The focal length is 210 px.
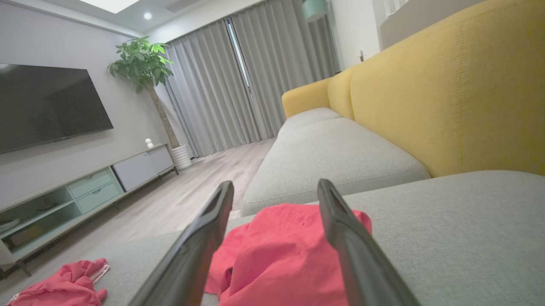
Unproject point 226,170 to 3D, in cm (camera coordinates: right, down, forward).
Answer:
(-54.4, 0.7, 245.8)

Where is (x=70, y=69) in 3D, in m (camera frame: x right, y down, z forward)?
(-2.153, -1.076, 2.136)

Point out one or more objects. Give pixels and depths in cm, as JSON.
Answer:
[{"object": "shorts", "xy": [276, 250], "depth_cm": 20.6}, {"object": "TV cabinet", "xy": [84, 186], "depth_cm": 182.3}]

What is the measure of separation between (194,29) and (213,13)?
383 millimetres

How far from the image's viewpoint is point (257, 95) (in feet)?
11.645

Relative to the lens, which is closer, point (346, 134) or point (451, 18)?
point (451, 18)

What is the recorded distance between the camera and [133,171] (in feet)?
7.550

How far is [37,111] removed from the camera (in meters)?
1.765

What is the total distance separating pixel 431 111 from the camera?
52.9cm

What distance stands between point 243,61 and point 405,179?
3.481m

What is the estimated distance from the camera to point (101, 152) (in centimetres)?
234.5

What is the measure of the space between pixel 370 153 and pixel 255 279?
60.4cm

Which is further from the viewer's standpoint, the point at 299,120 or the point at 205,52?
the point at 205,52

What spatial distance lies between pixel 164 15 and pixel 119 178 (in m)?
2.672

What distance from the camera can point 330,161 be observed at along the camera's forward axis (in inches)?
26.88

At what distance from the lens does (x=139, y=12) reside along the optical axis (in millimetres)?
2879

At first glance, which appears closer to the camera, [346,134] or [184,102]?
[346,134]

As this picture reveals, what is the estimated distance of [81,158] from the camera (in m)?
2.120
